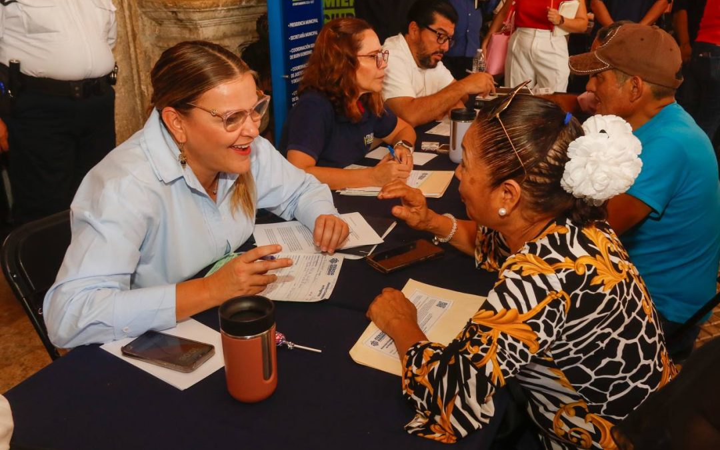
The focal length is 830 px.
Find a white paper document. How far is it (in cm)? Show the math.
Location: (299, 277)
Opposite edges: (205, 276), (336, 277)
Apparent span = √((336 − 205)² + (277 − 276)²) = 131 px
Physical span ≈ 24.8 cm
Distance = focal length × physical span / apparent span = 830 × 24.8 / 131 = 157.1 cm
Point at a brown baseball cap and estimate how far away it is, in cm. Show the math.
Location: (635, 55)
Opposite edges: (571, 57), (682, 60)
Apparent span = √((682 − 571)² + (60 − 57)²) = 111 px
Physical span ≈ 25.0 cm
Distance = focal length × physical span / apparent span = 830 × 25.0 / 111 = 186.9 cm
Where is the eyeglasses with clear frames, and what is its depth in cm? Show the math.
Location: (505, 107)
Opposite edges: (509, 92), (523, 179)
Apparent span = √((523 − 509)² + (179 − 92)²) = 88 px
Physical span ≈ 13.9 cm
Distance = focal length × physical span / apparent span = 830 × 13.9 / 88 = 131.1 cm
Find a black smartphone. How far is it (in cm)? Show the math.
Location: (169, 351)
Opposite edges: (122, 347), (213, 354)
Apparent span = √((213 − 122)² + (354 − 347)²) = 91 px
Physical span ≈ 14.7 cm
Distance = focal length × physical span / apparent span = 830 × 14.7 / 91 = 134.1 cm
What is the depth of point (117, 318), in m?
1.35
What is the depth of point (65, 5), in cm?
256.4
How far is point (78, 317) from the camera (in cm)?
134.2
